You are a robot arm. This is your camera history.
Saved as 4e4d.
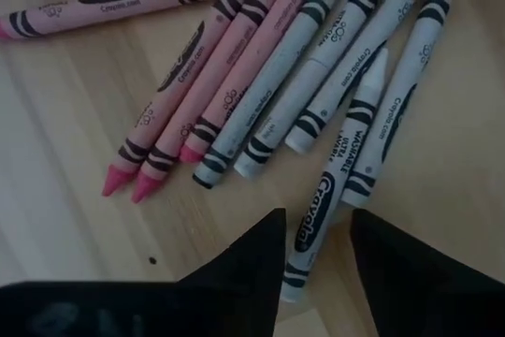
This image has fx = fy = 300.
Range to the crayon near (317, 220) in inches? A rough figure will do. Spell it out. four inches
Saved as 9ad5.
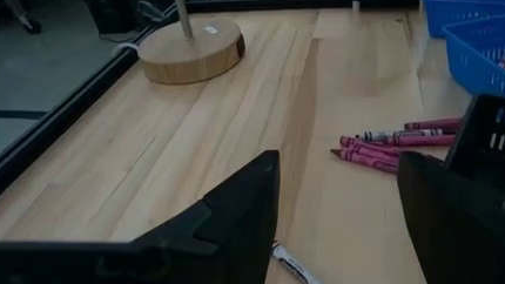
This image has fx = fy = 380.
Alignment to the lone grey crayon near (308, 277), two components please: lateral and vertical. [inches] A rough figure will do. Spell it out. zero inches to the left, five inches down
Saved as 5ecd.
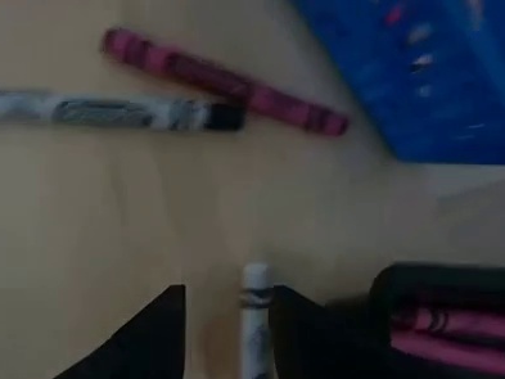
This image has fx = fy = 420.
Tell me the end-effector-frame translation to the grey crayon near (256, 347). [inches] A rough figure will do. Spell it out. zero inches to the right, one inch down, one inch forward
